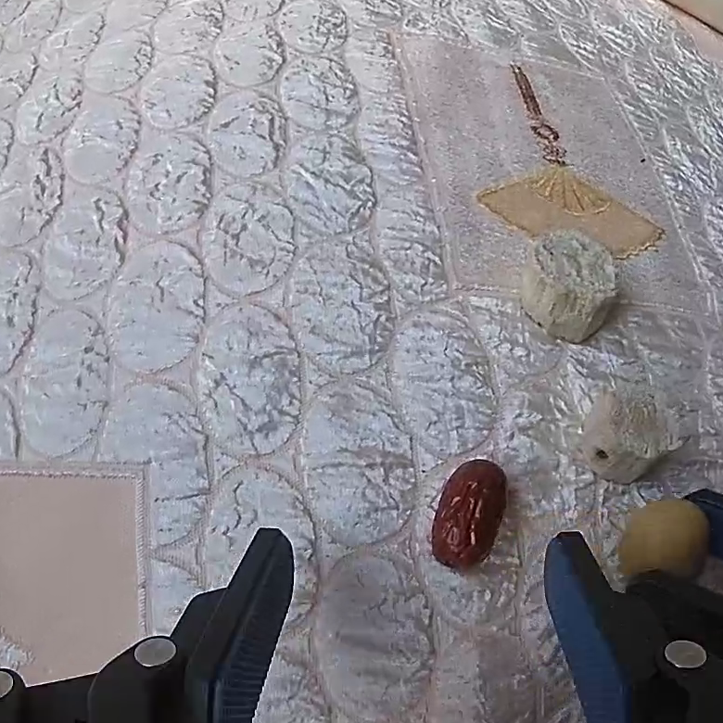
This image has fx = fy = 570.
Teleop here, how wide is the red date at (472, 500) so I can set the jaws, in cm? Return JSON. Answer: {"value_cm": 1.6}
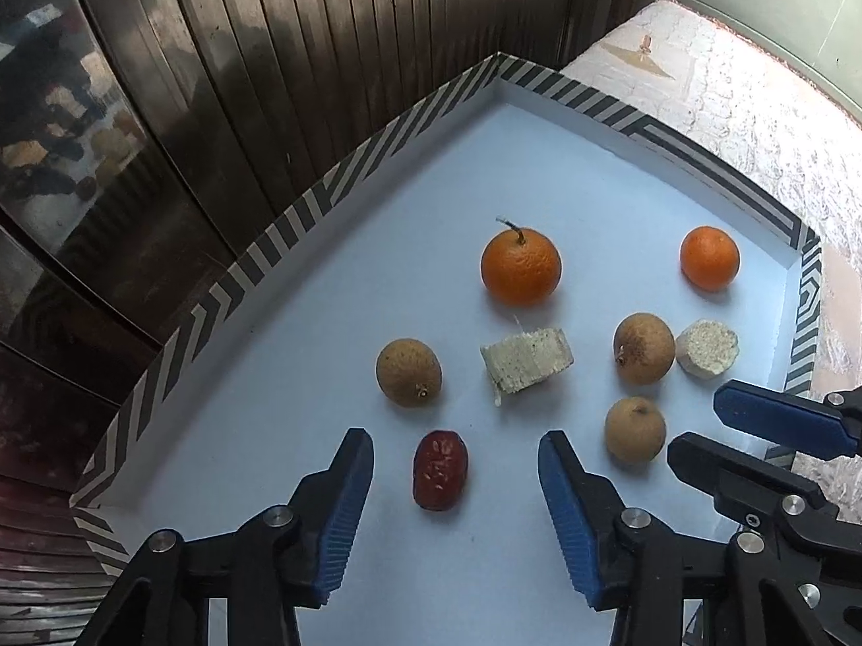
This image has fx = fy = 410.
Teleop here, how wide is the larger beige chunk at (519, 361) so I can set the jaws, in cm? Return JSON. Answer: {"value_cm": 1.8}
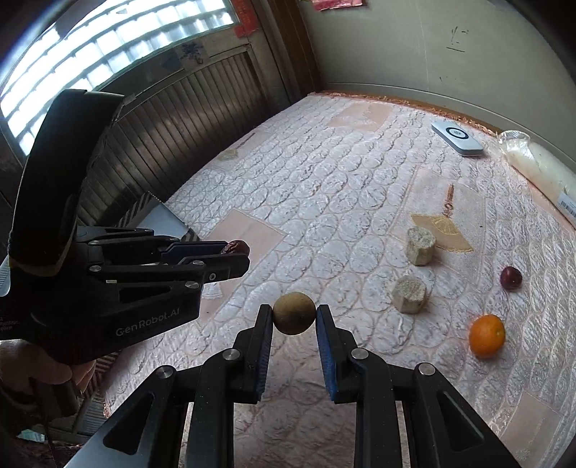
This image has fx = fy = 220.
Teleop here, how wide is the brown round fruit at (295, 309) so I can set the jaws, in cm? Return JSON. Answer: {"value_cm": 2.3}
